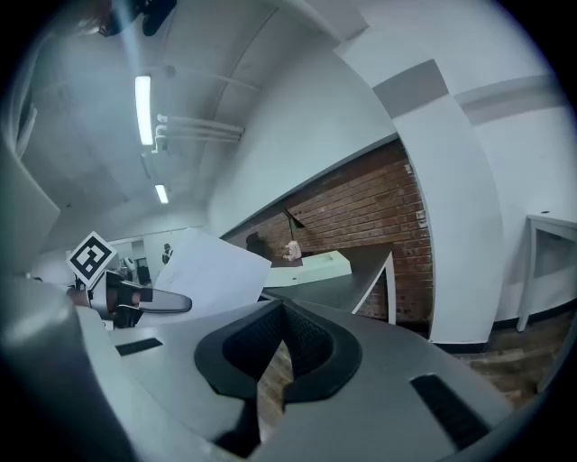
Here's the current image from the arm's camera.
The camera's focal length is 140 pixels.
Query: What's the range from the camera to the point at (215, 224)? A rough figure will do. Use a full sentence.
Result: The estimated depth of the point at (215, 224) from the camera is 3.8 meters.
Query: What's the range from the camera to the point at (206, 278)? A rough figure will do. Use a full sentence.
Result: The estimated depth of the point at (206, 278) from the camera is 0.2 meters.
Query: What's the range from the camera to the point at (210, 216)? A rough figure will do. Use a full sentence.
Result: The estimated depth of the point at (210, 216) from the camera is 4.1 meters.
